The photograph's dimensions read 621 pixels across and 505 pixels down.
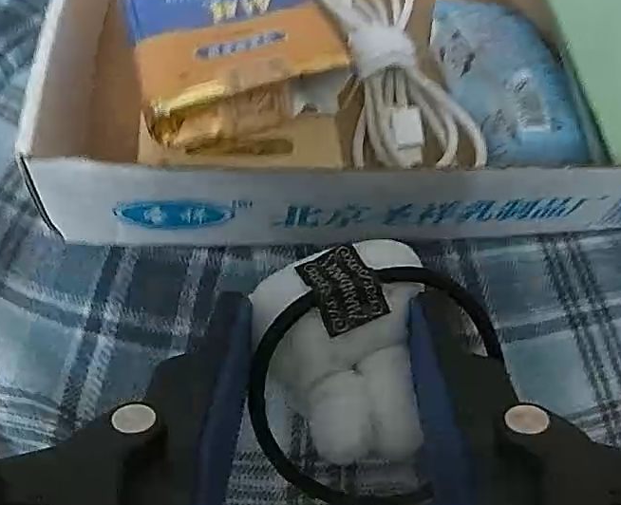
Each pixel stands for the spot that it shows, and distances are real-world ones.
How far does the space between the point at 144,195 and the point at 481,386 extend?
3.51 inches

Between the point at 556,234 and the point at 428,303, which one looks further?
the point at 556,234

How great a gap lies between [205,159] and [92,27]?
0.080 meters

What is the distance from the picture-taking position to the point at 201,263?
0.165 metres

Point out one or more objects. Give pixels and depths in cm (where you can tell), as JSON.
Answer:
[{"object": "cardboard box", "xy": [178, 215], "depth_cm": 14.7}, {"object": "black hair tie", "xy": [292, 334]}, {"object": "green block", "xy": [606, 40], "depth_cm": 17.2}]

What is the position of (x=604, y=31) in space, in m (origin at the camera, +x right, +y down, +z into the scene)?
(0.102, -0.073, 0.173)

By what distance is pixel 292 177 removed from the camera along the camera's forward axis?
0.446ft

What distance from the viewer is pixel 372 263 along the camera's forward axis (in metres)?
0.131

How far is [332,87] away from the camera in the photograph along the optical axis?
0.511 feet

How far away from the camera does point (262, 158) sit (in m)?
0.154

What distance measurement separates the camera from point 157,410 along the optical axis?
0.279 feet

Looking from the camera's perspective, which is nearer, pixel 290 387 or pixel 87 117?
pixel 290 387

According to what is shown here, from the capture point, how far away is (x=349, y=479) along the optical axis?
13.8cm

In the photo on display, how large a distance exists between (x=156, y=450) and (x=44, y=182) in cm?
8.1

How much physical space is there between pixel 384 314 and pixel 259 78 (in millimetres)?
66

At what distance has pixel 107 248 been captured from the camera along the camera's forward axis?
165 millimetres

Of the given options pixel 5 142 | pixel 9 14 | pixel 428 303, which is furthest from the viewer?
pixel 9 14

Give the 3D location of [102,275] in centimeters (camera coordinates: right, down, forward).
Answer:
(-5.9, 0.8, 16.0)
